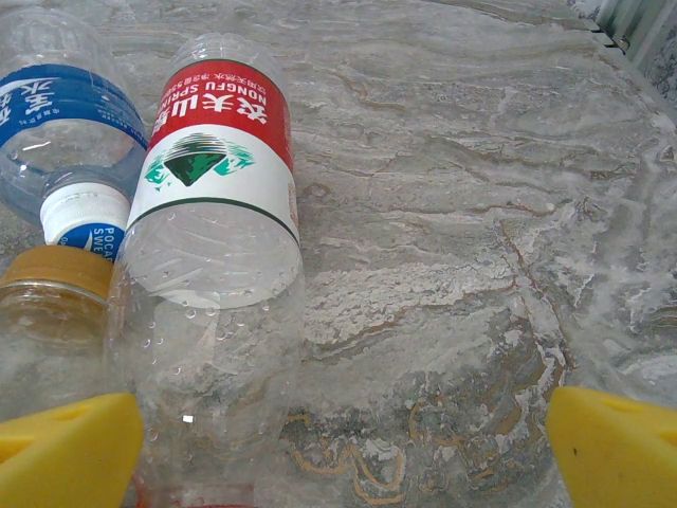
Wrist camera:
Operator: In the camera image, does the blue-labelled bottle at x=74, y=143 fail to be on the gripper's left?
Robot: no
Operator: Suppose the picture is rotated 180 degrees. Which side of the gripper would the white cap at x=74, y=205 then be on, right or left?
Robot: right
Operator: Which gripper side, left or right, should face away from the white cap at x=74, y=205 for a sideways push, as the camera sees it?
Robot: right
